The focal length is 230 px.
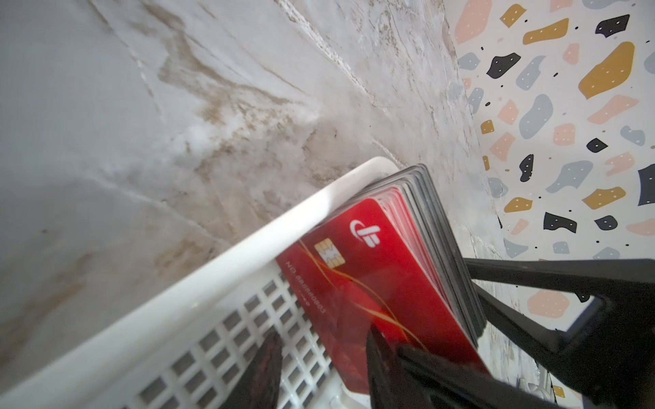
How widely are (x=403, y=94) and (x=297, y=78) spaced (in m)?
0.127

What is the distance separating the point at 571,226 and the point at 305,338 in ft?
1.577

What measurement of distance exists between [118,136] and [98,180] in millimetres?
15

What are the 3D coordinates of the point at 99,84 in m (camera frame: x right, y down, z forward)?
(-0.071, -0.038, 0.073)

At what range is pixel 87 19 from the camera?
0.073 meters

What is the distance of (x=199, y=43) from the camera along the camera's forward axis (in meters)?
0.096

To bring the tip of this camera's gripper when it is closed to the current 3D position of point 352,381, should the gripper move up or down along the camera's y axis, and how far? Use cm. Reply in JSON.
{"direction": "down", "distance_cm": 2.4}

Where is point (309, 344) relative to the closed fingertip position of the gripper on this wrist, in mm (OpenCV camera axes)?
(-6, 6, 10)

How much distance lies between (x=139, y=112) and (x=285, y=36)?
0.288ft

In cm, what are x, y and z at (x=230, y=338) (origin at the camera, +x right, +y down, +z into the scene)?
(-3.4, 4.3, 8.4)

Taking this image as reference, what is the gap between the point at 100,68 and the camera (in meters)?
0.074

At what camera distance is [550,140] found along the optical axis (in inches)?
13.99

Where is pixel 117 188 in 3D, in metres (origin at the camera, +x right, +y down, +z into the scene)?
(-0.065, -0.007, 0.072)

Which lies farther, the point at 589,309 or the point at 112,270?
the point at 589,309

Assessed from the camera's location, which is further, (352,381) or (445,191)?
(445,191)

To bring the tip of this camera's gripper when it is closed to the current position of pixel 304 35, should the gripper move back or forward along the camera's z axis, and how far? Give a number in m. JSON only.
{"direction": "forward", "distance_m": 0.043}

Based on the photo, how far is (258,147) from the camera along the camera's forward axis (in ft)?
0.349

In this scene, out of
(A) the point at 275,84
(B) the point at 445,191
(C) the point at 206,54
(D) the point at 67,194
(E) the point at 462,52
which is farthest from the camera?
(E) the point at 462,52

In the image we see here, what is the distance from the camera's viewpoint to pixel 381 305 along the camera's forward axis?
0.082 m

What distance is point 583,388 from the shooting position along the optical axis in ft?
0.345

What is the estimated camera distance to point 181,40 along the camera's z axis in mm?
91

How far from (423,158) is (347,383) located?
0.613 feet

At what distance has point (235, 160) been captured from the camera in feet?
0.324

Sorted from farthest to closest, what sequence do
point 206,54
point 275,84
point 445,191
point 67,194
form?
point 445,191
point 275,84
point 206,54
point 67,194

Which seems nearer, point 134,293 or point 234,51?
point 134,293

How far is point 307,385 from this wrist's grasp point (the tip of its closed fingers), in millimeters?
23

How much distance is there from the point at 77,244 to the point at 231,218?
0.044 meters
